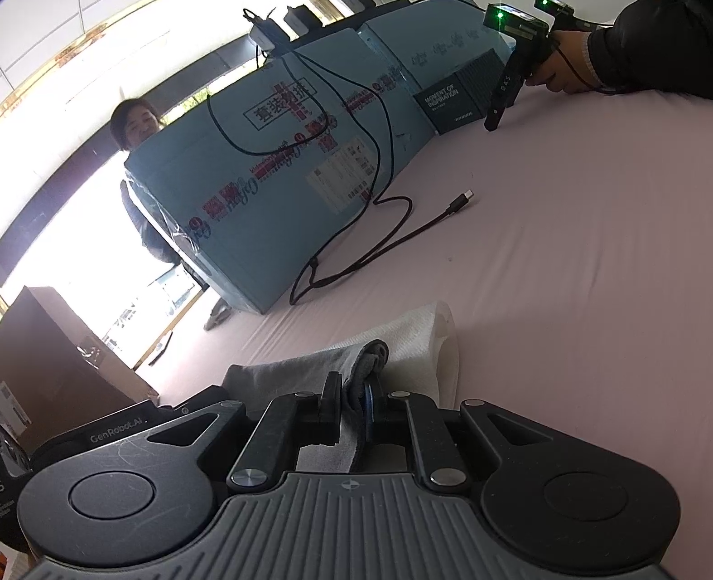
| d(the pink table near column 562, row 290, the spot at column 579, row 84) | 354 millimeters |
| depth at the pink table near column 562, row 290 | 149 millimeters |
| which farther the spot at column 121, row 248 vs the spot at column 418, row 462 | The spot at column 121, row 248 |
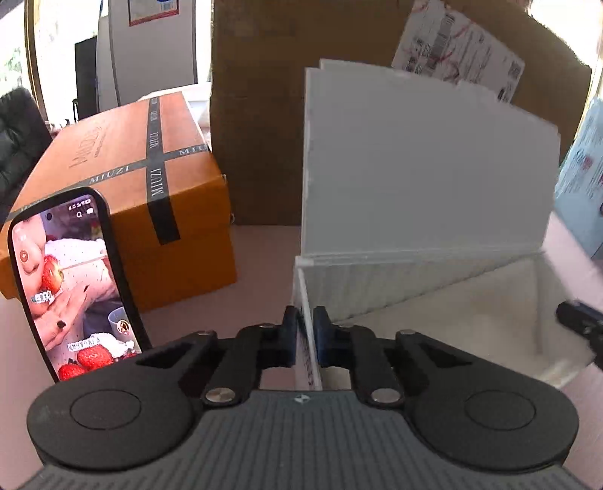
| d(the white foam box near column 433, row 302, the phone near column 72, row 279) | 238 millimeters |
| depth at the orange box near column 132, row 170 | 187 millimeters |
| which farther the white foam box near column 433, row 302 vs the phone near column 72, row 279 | The white foam box |
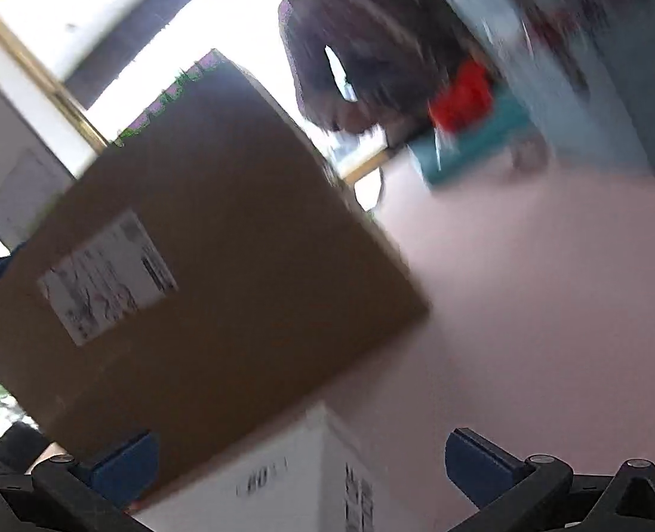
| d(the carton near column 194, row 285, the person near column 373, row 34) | 840 millimeters |
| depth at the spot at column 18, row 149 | 1501 millimeters |
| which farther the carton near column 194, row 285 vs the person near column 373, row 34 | The person |
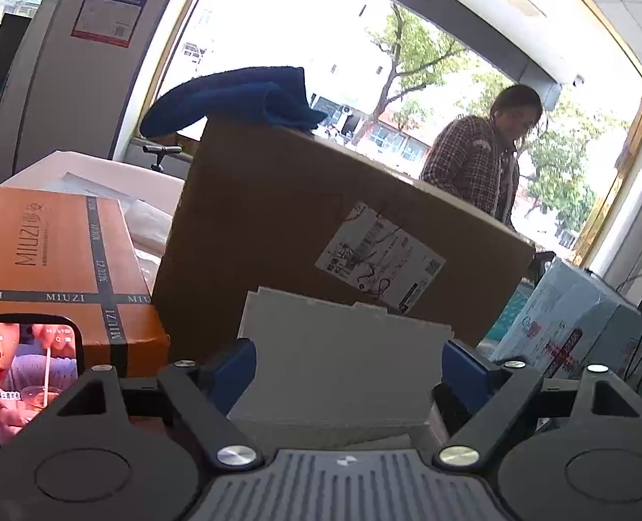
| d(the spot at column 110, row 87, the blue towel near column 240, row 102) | 1430 millimeters |
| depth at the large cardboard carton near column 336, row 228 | 367 millimeters |
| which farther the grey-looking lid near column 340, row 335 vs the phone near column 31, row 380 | The grey-looking lid |
